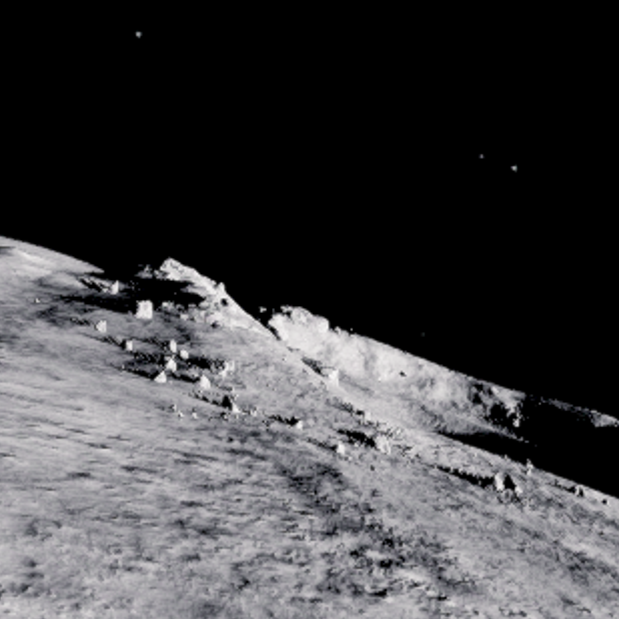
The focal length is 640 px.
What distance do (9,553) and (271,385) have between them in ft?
214

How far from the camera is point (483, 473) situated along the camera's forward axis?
68.5 metres

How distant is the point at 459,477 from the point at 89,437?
145ft

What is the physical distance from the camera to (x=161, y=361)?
6825 centimetres

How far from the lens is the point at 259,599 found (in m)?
11.8

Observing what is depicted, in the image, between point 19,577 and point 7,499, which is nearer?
point 19,577

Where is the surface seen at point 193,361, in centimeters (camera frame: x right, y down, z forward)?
(-1341, 580, 7465)

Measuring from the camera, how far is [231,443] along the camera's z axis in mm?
33262

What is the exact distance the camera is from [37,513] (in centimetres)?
1140

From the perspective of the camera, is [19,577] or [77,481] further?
[77,481]

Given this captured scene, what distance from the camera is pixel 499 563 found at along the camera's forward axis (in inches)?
997

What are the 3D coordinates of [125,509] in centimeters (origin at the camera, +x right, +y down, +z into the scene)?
(-393, 422, 1408)

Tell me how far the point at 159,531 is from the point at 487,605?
9798mm

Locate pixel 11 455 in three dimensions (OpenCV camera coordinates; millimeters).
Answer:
(-6777, 3271, 14874)

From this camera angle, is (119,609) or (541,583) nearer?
(119,609)

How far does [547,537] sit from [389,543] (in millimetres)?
21729

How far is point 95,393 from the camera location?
35405 millimetres

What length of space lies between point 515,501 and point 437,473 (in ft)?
21.6

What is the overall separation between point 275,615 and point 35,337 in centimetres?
5185

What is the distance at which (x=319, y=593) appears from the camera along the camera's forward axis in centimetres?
1353

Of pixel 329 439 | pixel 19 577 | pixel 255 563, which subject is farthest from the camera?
pixel 329 439

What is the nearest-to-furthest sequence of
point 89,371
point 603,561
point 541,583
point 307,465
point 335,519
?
1. point 335,519
2. point 541,583
3. point 307,465
4. point 603,561
5. point 89,371

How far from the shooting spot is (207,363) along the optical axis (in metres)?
74.3
